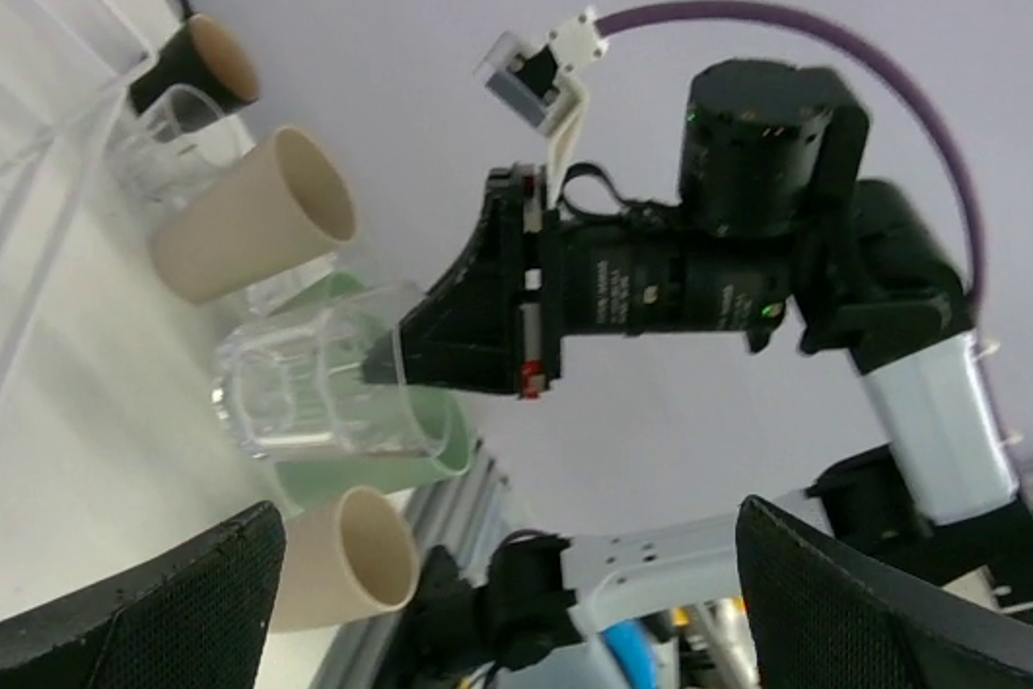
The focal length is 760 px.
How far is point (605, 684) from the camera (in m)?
0.98
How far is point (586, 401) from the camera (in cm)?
87.6
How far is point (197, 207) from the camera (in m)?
0.51
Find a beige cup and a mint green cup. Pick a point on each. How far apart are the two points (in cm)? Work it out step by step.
Beige cup: at (277, 211), depth ≈ 48.3 cm
Mint green cup: at (312, 483), depth ≈ 55.8 cm
Difference across the image ≈ 17.9 cm
Depth difference = 55.8 − 48.3 = 7.5 cm
Straight-line distance = √(difference across the image² + depth difference²) = √(17.9² + 7.5²) = 19.4 cm
